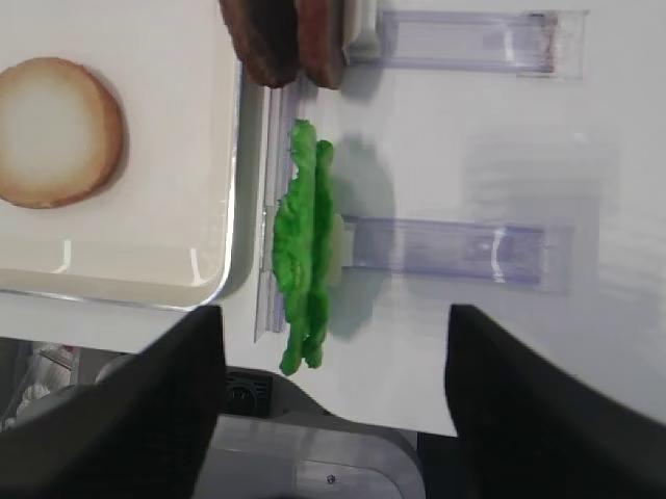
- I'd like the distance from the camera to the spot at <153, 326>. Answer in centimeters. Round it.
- 34 cm
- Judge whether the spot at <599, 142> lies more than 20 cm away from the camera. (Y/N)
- Y
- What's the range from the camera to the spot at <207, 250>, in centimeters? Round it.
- 33 cm
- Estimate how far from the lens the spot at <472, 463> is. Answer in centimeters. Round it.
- 10 cm
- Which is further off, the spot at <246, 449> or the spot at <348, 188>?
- the spot at <246, 449>
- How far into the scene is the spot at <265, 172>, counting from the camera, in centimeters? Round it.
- 33 cm
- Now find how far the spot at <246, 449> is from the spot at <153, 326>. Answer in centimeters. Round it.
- 31 cm
